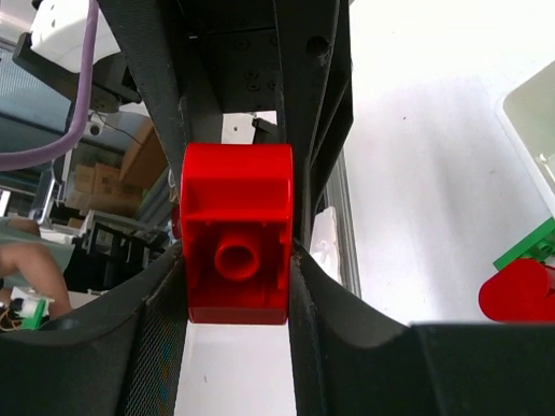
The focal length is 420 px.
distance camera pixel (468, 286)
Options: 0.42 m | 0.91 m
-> 0.42 m
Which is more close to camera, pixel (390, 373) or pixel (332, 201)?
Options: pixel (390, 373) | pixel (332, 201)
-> pixel (390, 373)
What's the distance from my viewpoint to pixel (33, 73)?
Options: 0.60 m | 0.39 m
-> 0.39 m
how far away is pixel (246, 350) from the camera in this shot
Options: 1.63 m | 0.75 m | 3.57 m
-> 0.75 m
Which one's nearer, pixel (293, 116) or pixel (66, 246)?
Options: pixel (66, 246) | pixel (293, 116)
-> pixel (293, 116)
